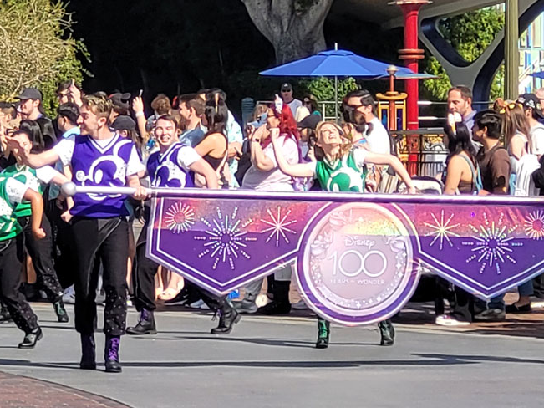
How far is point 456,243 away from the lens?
10719 millimetres

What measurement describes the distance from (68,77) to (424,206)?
28.2 meters

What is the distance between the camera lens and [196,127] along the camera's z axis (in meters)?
14.7

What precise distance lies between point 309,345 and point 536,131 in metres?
3.71

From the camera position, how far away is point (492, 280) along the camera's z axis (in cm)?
1076

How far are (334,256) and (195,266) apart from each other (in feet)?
2.98

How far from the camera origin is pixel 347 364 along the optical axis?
11.2m

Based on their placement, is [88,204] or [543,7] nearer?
[88,204]

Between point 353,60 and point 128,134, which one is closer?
point 128,134

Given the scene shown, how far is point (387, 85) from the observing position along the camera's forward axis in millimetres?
43189

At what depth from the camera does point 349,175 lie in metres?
11.9

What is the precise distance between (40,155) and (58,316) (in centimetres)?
295

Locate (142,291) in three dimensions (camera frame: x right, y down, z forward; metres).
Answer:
(-0.97, 0.65, 12.31)

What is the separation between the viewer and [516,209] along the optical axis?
10.7m

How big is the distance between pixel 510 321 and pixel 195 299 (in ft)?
9.88

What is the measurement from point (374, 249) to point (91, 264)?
5.98 feet

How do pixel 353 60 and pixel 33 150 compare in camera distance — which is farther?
pixel 353 60

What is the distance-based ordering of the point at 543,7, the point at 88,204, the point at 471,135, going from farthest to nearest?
the point at 543,7, the point at 471,135, the point at 88,204

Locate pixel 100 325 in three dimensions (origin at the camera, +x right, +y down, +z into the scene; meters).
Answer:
(-1.45, 1.03, 13.98)

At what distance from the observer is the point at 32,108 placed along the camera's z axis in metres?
15.4

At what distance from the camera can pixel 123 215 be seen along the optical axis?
1065cm

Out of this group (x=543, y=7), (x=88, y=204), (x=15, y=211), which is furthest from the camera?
(x=543, y=7)

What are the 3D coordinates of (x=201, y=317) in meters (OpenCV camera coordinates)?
(-0.61, 0.99, 14.36)
